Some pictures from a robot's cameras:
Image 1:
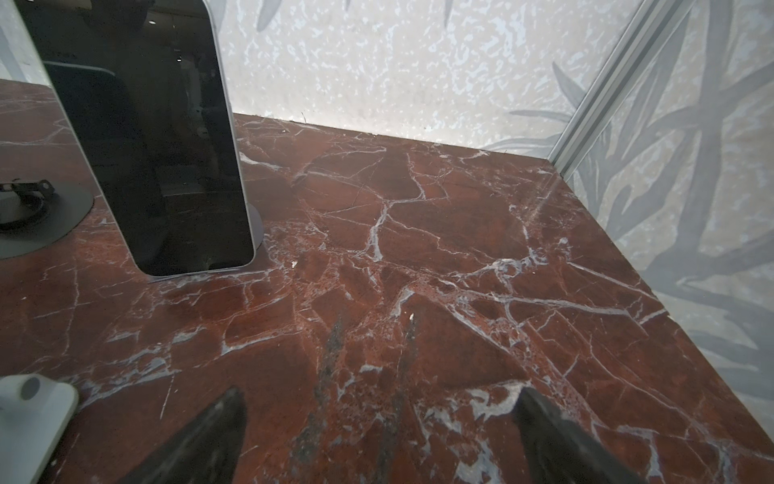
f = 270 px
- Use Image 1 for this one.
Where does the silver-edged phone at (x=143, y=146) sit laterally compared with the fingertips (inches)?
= 4.8 to the left
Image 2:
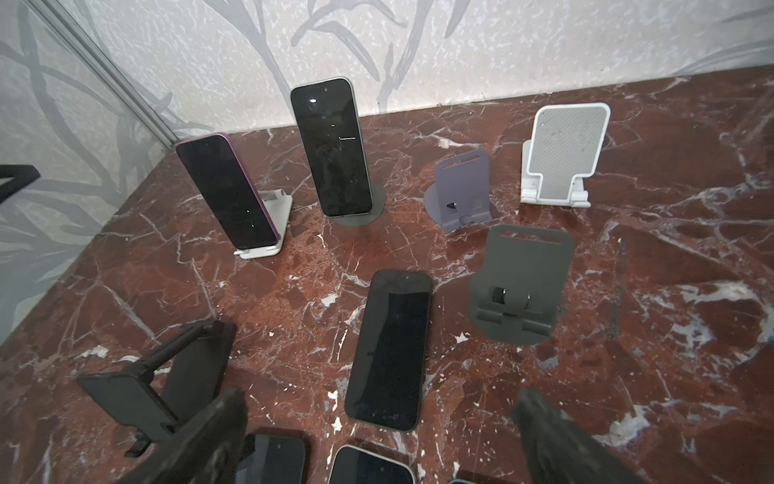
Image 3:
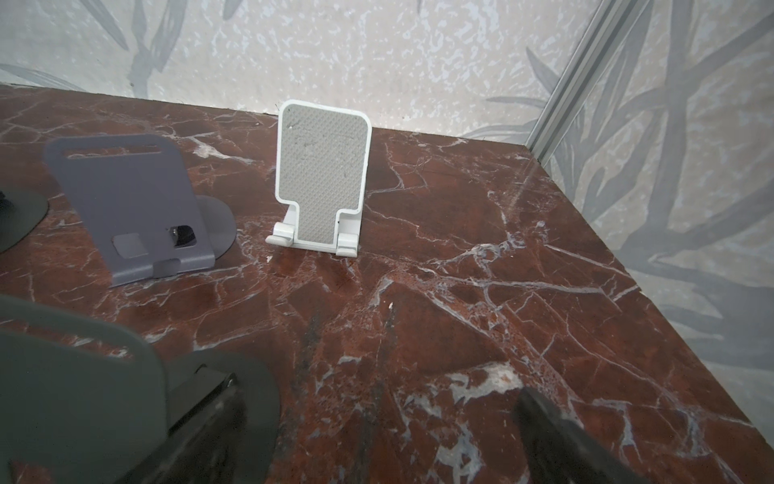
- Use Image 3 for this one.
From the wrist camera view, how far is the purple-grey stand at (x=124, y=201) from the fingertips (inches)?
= 6.8
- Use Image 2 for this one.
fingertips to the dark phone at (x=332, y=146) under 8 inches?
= No
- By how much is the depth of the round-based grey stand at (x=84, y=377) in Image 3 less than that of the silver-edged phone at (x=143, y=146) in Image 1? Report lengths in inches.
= 3.0
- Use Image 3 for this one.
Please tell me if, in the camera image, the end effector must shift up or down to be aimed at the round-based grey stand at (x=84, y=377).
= up
